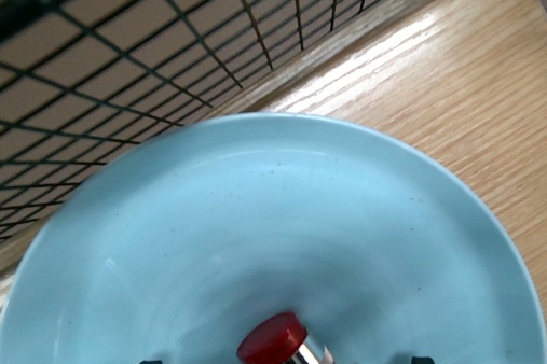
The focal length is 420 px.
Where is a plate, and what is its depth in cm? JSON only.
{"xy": [184, 227], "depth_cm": 14.9}
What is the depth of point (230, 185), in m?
0.147
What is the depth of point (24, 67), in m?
0.067
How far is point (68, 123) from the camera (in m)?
0.094
